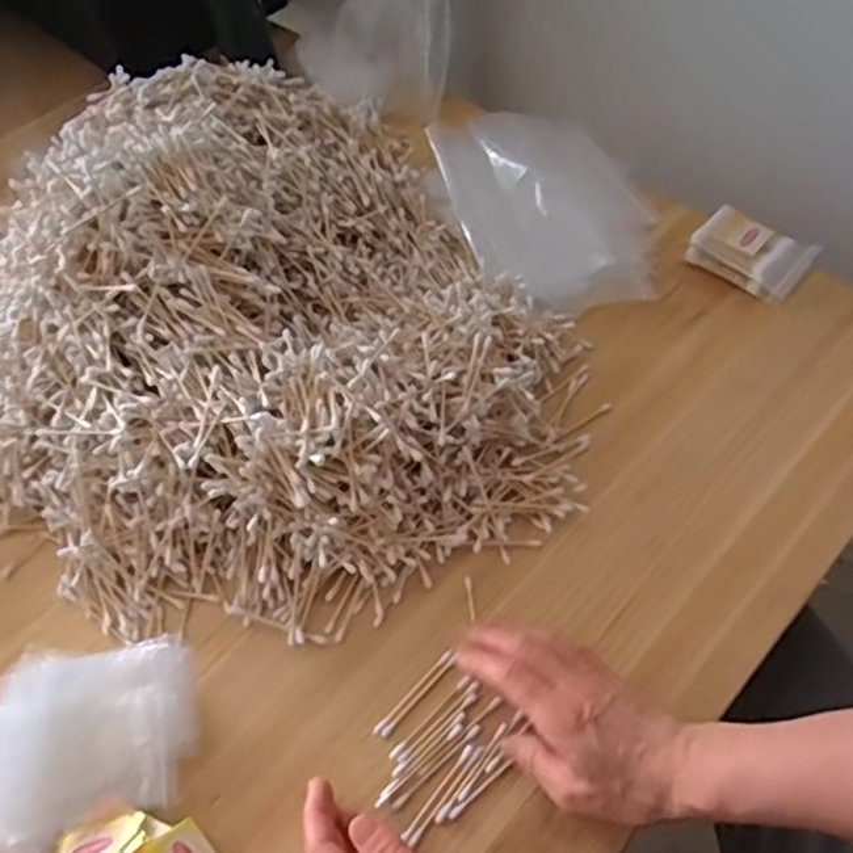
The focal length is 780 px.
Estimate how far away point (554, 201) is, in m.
0.649
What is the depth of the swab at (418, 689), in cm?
49.5
